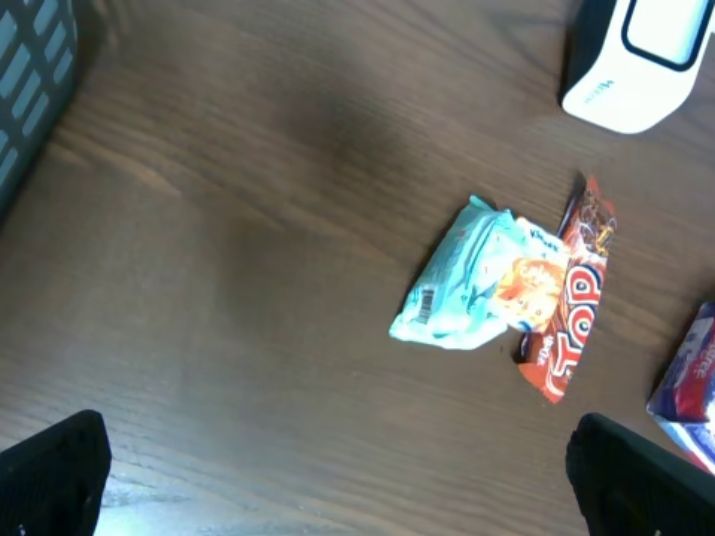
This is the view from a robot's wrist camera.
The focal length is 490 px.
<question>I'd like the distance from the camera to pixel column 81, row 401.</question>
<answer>28.3 centimetres.</answer>
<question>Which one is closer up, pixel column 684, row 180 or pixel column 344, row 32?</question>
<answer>Pixel column 344, row 32.</answer>
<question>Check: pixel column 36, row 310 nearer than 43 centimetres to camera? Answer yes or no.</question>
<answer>Yes.</answer>
